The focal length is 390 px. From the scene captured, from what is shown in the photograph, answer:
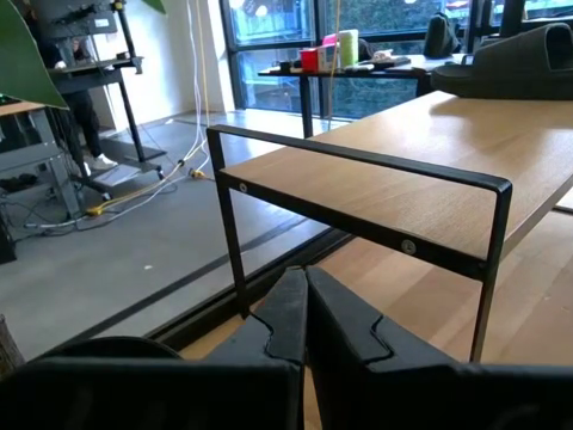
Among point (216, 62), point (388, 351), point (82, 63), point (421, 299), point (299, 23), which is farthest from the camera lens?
point (216, 62)

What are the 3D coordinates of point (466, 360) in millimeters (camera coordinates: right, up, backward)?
(130, -105, -284)

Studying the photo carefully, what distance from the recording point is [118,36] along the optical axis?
282.0 cm

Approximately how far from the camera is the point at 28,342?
1.551 m

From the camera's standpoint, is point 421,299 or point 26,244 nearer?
point 421,299

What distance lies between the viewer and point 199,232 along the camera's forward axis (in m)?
2.324

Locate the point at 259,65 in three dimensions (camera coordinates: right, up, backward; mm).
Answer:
(-316, 1736, -4475)

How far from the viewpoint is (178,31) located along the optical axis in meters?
4.452

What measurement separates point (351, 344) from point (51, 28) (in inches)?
125.92

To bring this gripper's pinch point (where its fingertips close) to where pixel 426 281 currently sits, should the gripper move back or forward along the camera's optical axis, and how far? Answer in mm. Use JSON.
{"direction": "forward", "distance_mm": 264}

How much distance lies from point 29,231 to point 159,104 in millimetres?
2612

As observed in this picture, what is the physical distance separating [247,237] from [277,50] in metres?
2.732

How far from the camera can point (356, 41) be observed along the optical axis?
226.3cm

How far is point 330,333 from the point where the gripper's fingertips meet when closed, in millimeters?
34

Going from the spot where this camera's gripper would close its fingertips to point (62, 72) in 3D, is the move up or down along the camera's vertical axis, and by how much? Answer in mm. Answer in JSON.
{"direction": "up", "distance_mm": 1004}

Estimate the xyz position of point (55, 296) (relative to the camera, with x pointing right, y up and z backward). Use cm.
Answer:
(-113.7, -40.2, -183.2)

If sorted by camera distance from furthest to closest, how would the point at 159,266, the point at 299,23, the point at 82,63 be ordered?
the point at 299,23 > the point at 82,63 > the point at 159,266

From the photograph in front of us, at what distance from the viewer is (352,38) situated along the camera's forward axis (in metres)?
2.239

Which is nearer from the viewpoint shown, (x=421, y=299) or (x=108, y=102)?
(x=421, y=299)

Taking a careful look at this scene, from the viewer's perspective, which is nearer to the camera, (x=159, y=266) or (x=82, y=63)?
(x=159, y=266)

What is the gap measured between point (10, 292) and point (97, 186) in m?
1.151

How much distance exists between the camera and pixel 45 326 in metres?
1.638

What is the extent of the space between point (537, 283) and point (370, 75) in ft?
6.113

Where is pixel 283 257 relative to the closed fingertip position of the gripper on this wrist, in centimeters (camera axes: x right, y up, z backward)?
(-0.8, -2.4, -29.0)

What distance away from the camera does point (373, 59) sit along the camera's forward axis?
2381 millimetres

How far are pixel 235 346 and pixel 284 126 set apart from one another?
3952mm

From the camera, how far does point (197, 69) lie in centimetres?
462.1
